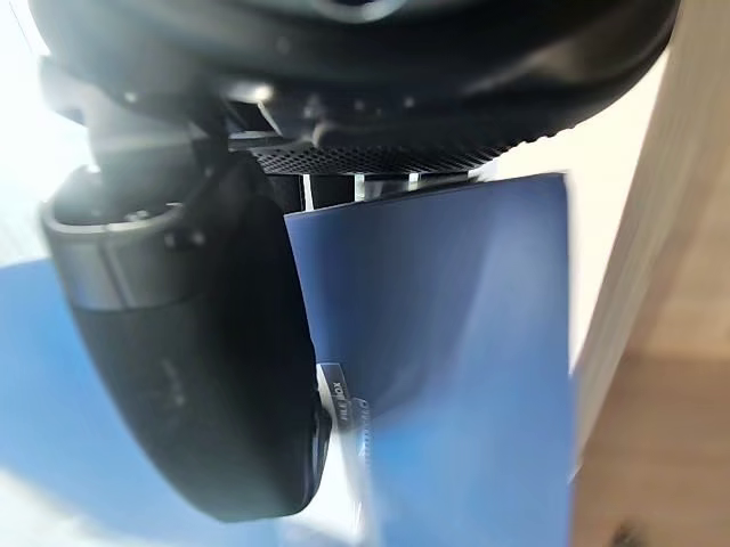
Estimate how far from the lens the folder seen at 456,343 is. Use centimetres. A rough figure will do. 9 centimetres
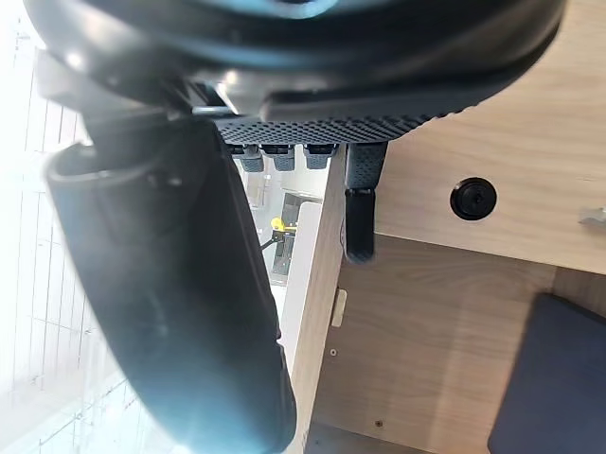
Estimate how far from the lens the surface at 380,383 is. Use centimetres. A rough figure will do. 43 centimetres
